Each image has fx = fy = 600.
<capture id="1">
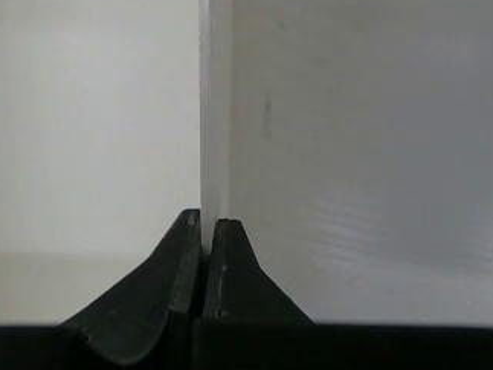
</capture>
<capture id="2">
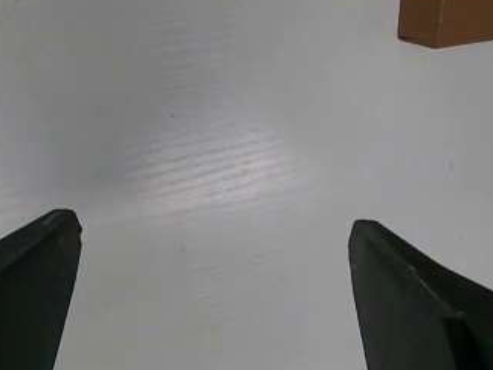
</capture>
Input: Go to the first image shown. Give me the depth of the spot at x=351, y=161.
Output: Around 22.3 cm.
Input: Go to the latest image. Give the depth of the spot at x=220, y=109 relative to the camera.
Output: Around 28.9 cm.
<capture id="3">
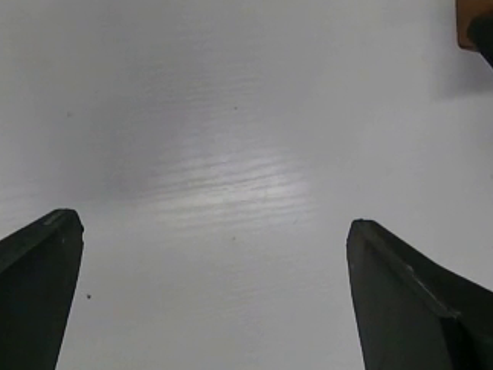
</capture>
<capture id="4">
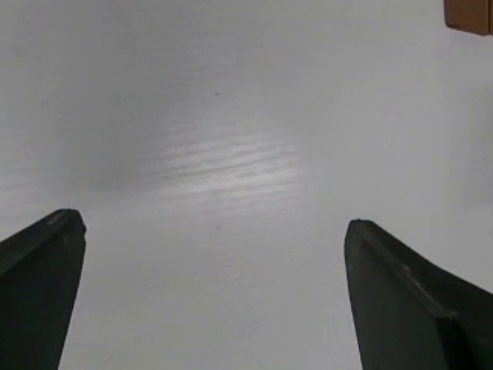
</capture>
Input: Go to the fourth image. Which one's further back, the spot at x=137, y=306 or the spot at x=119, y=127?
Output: The spot at x=137, y=306.
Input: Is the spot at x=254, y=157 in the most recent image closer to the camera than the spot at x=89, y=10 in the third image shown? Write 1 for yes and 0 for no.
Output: 0
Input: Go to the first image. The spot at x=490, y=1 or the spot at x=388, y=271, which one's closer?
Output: The spot at x=490, y=1.
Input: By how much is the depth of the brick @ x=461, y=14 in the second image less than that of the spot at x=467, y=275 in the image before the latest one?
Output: 11.9 cm.
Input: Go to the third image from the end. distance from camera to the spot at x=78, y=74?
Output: Around 25.0 cm.
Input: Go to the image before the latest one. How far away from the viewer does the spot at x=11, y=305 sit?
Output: Around 10.6 cm.
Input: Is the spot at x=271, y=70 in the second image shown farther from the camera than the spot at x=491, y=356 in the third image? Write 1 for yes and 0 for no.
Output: 1
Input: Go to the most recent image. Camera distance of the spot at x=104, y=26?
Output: Around 24.6 cm.
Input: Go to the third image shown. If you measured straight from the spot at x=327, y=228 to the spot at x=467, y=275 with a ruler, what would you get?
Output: Around 13.6 cm.
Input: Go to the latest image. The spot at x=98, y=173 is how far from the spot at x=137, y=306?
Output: Around 7.8 cm.
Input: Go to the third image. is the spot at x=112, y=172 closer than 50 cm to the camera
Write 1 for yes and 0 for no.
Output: 1
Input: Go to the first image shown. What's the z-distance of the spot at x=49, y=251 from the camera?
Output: Around 22.2 cm.
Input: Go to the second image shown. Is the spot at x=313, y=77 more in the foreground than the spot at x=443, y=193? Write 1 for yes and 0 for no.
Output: 1
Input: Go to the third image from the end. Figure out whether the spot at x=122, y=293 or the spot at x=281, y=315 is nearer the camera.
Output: The spot at x=122, y=293.
